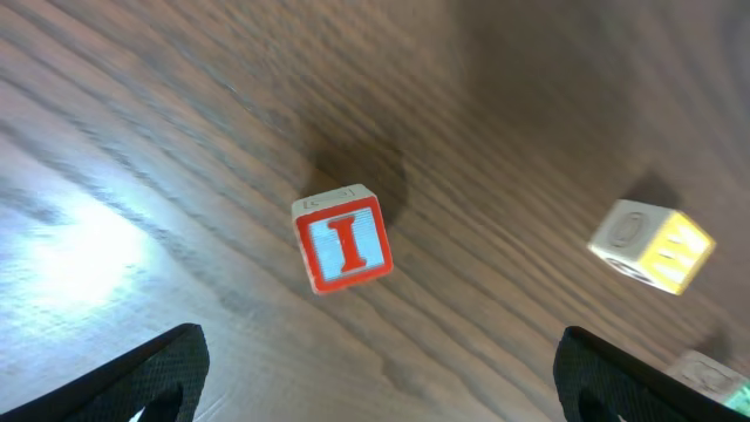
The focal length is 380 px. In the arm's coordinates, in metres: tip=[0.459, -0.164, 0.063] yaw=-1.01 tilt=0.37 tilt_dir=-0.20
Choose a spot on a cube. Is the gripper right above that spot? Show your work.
Cube: at (340, 226)
Going straight down, the gripper lands at: (344, 283)
Gap right in the picture ~ -0.001 m
Gap up in the picture ~ 0.021 m
Picture right, in the arm's axes = (cos(yaw), sin(yaw)) = (cos(-1.01), sin(-1.01)) = (0.532, -0.847)
Picture up, in the arm's axes = (-sin(yaw), cos(yaw)) = (0.847, 0.532)
Move = gap right * picture right + gap up * picture up = -0.001 * (0.532, -0.847) + 0.021 * (0.847, 0.532) = (0.017, 0.012) m
Target = tip + move = (0.459, -0.164) + (0.017, 0.012) = (0.476, -0.152) m
Distance to move = sqrt(0.017**2 + 0.012**2) = 0.021 m
Lined up (within 0.02 m)? 0.021 >= 0.02, so no
